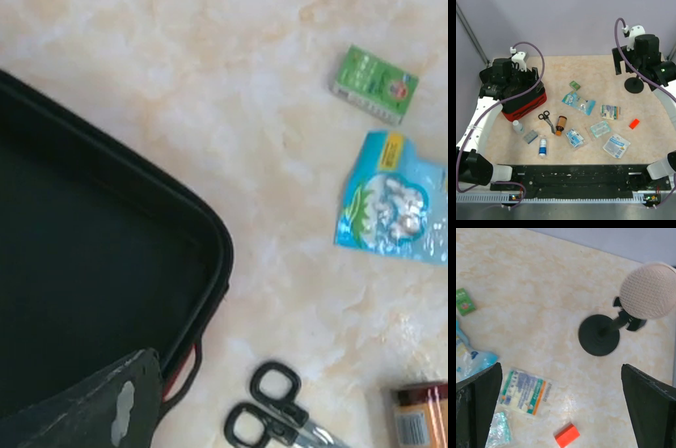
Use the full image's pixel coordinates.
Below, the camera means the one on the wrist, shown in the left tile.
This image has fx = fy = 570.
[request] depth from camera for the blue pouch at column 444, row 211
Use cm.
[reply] 41.2 cm
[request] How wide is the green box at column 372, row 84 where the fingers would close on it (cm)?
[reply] 4.1 cm
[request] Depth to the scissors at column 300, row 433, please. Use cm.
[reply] 39.0 cm
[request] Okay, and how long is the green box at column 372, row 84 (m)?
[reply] 0.058 m
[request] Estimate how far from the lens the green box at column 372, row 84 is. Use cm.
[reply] 42.0 cm
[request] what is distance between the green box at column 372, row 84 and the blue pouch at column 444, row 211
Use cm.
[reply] 10.9 cm
